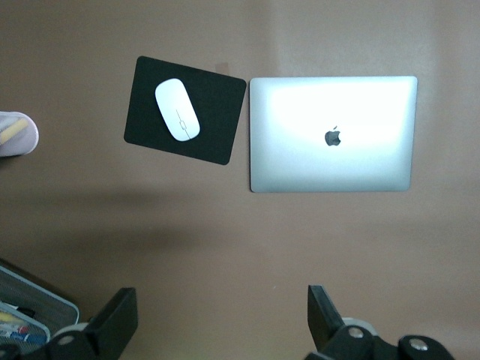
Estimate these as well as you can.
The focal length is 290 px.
For grasp planning, which is the physically smaller object: the laptop or the white mouse?
white mouse

Given that the laptop won't move, must the white mouse go left or right to reach it?
right

